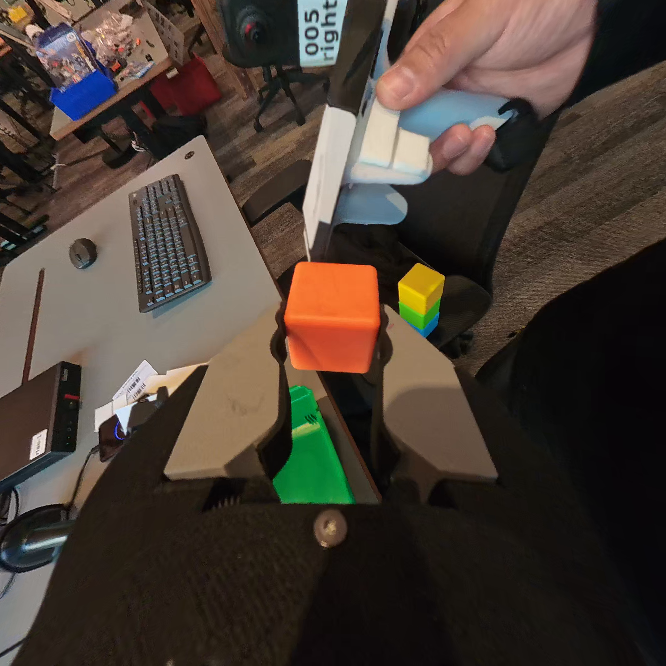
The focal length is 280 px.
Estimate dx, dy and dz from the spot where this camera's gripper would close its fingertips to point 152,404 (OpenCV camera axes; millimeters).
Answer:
(-215, 101, 181)

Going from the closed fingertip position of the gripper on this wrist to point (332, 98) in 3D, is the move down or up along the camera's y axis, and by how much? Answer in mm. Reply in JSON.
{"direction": "up", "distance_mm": 90}

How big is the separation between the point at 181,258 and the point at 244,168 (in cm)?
190.7

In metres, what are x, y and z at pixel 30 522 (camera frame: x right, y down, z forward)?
(-0.402, 0.252, 0.371)

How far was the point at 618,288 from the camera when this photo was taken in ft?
0.678

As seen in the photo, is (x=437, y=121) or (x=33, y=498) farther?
(x=33, y=498)

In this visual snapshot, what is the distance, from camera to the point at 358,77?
0.126 m

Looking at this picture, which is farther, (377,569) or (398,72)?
(398,72)

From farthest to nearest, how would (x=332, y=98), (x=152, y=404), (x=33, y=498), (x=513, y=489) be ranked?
(x=33, y=498)
(x=152, y=404)
(x=332, y=98)
(x=513, y=489)

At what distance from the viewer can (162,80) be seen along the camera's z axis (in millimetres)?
2513

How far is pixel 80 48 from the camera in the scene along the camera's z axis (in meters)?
1.376

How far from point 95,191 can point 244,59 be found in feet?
11.755

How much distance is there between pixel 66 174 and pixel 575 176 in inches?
181.37

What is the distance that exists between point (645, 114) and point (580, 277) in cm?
95.7

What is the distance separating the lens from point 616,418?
0.177 m

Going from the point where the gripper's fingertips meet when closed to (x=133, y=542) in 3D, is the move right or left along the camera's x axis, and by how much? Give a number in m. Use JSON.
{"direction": "left", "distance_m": 0.036}

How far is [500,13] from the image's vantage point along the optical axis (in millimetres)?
123

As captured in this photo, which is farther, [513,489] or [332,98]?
[332,98]

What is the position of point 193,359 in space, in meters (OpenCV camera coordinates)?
(-0.243, 0.045, 0.484)

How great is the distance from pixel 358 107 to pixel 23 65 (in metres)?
7.014

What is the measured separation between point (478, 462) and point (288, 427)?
0.048 meters

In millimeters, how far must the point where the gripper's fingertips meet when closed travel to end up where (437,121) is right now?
124

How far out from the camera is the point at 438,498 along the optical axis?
64 mm

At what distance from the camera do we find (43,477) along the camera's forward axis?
47.7 cm

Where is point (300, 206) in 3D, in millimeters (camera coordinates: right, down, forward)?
(-90, -353, 781)

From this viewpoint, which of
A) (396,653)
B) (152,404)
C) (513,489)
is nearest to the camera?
(396,653)

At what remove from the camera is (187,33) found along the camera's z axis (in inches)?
146.00
